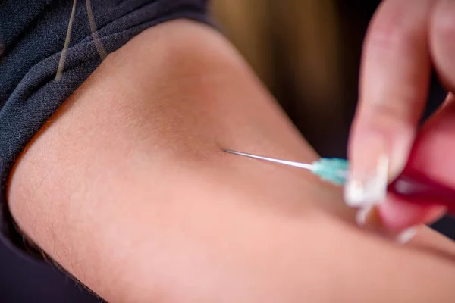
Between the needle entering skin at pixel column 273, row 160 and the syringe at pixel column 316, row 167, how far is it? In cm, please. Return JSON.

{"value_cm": 1.8}

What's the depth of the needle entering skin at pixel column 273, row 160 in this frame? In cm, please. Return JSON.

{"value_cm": 21.1}

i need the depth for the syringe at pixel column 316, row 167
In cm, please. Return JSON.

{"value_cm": 19.7}

